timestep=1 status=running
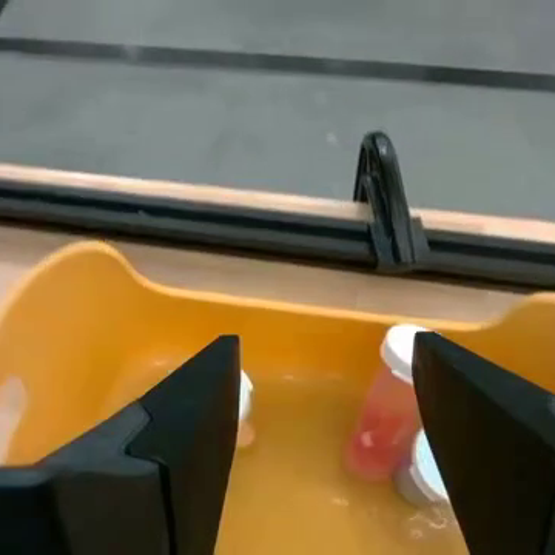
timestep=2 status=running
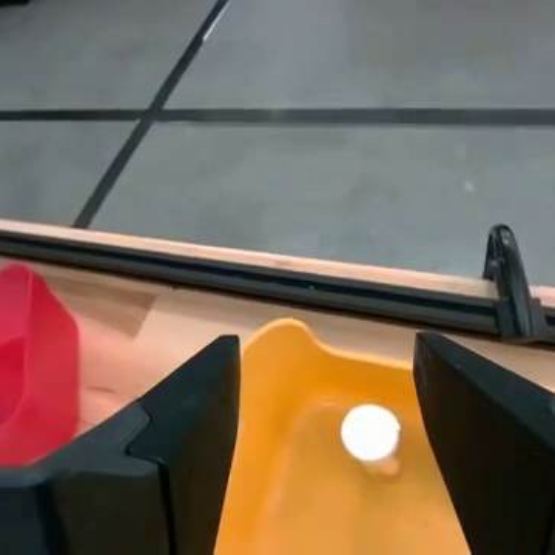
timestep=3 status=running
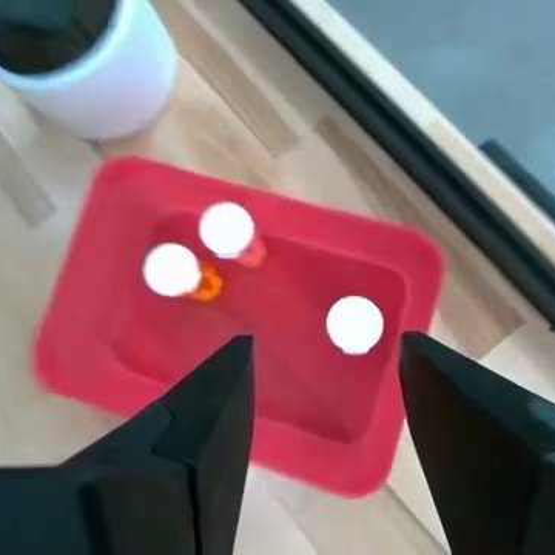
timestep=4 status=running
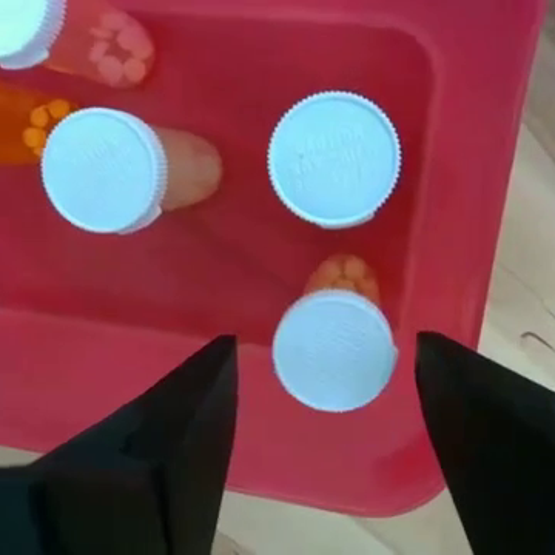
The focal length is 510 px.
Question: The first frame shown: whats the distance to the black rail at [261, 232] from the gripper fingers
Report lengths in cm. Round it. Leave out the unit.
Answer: 15

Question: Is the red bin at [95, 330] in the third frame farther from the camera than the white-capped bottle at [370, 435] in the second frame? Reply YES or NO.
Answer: YES

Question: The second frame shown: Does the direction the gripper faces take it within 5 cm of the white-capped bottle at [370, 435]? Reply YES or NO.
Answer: NO

